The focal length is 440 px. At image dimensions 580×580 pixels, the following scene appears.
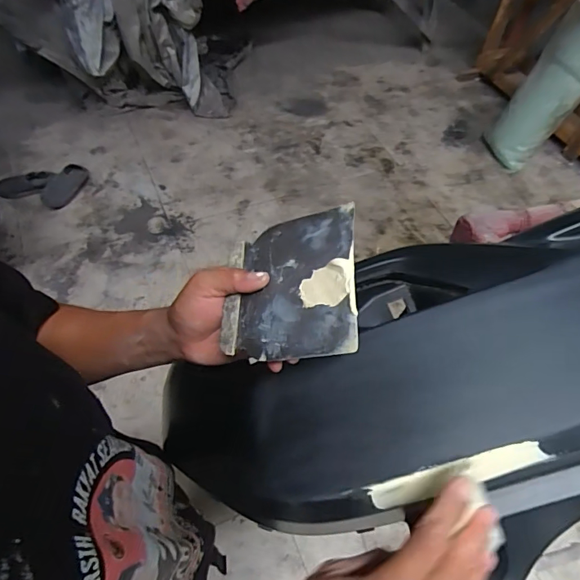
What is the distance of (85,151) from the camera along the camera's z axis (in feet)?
7.591

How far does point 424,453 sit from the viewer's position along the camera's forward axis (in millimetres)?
310

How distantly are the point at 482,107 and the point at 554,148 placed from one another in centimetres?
46.0

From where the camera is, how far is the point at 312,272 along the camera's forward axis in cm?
33.6

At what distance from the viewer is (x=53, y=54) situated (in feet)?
7.598

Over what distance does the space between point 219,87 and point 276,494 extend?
2739 mm

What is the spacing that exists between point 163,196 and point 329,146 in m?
0.923

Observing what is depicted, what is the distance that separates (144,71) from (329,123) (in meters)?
1.066

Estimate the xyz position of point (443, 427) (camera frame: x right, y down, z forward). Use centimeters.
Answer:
(10.7, 9.6, 31.1)

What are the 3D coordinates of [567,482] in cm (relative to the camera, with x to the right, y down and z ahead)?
(21.9, 15.2, 35.1)

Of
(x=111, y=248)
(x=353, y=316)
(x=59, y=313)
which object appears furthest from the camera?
(x=111, y=248)

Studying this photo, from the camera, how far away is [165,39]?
2311 mm

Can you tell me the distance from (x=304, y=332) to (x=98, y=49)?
245.4 cm

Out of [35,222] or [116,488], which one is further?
[35,222]

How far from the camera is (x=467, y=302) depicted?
1.163 ft

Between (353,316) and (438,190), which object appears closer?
(353,316)

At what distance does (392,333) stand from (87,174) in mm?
2106

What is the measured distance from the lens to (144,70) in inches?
96.96

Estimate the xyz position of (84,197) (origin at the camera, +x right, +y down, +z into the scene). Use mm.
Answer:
(-953, -428, 2065)

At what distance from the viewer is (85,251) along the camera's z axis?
1871mm

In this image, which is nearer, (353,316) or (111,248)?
(353,316)

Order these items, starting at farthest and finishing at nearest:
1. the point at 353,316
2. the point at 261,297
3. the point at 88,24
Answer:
the point at 88,24, the point at 261,297, the point at 353,316

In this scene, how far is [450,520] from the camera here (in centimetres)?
25.4
